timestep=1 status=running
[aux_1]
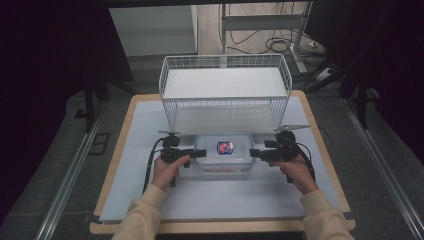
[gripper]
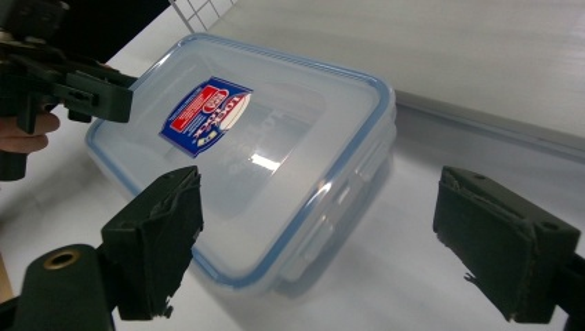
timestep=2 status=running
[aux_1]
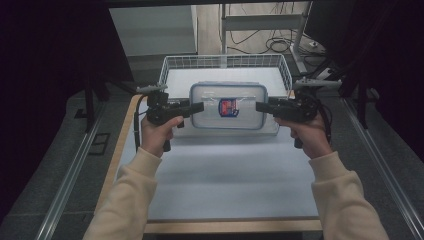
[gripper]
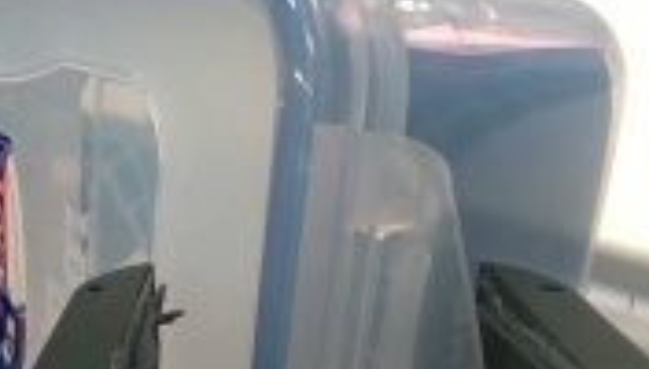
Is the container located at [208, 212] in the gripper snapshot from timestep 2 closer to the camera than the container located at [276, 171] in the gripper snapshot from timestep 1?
Yes.
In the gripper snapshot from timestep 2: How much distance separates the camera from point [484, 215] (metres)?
0.101
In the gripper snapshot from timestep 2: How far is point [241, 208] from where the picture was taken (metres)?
0.090
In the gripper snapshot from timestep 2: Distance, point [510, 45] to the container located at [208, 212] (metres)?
0.041
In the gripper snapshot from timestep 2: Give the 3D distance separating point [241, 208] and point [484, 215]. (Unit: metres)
0.031
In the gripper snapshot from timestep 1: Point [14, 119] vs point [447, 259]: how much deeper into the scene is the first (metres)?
0.076
